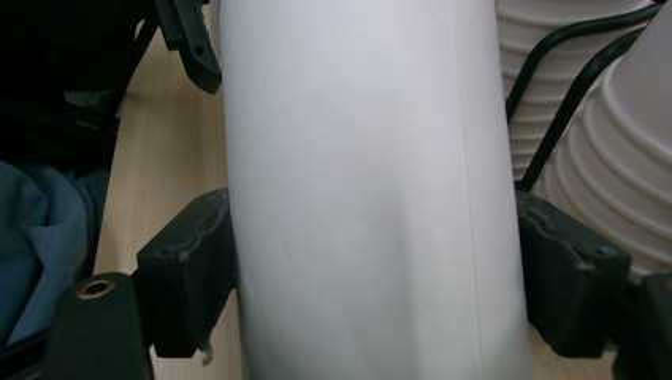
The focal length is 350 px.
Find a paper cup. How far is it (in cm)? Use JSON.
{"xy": [365, 197], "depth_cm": 6.4}
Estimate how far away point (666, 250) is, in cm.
12.6
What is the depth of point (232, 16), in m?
0.07
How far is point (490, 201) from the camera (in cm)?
6.8
